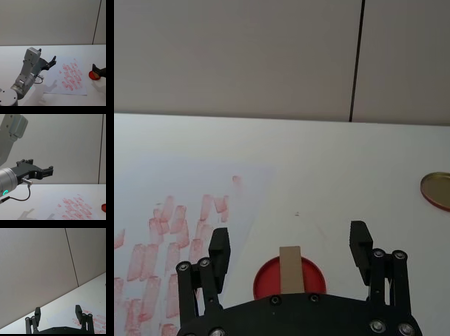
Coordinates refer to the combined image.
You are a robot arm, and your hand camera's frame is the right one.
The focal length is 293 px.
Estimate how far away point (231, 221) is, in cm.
33.1
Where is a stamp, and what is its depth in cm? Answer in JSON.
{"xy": [290, 268], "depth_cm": 23.9}
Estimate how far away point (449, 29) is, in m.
0.37
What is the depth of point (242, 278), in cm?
27.7
